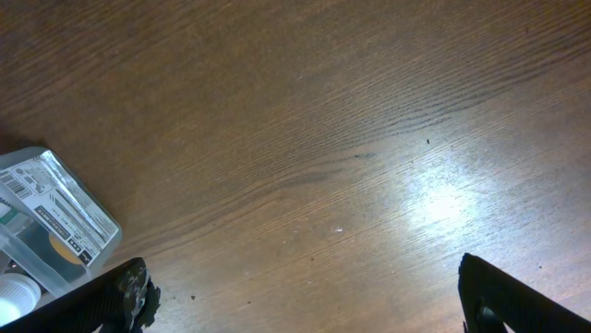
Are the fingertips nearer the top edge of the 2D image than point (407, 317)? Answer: Yes
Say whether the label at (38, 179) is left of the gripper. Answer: Yes
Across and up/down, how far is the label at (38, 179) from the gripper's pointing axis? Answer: 0.197 meters to the left and 0.034 meters down
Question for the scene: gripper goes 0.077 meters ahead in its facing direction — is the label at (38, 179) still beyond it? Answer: Yes
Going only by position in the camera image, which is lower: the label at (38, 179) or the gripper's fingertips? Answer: The gripper's fingertips
